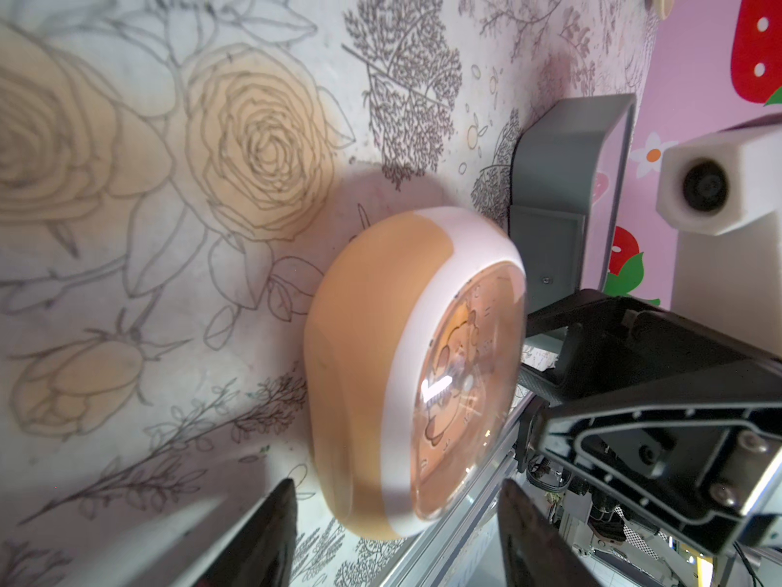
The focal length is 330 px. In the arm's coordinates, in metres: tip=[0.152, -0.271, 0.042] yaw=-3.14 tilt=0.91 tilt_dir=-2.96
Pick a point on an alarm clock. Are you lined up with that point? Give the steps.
Alarm clock: pixel (414, 323)
Going straight down, the gripper lands at: (401, 490)
Offset right in the picture ≈ 0.000 m
Offset up in the picture ≈ 0.049 m
Picture right, in the arm's axes = (cos(yaw), sin(yaw)) = (cos(-3.14), sin(-3.14)) = (-1.000, -0.002)
Picture up, in the arm's axes = (-sin(yaw), cos(yaw)) = (0.002, -1.000)
Move = offset right · picture right + offset up · picture up = 0.000 · (-1.000, -0.002) + 0.049 · (0.002, -1.000) = (0.000, -0.049) m
New position = tip + move = (0.152, -0.271) + (0.000, -0.049) = (0.152, -0.320) m
Distance to move = √(0.000² + (-0.049)²) = 0.049 m
Lined up (within 0.02 m)? 0.049 ≥ 0.02, so no
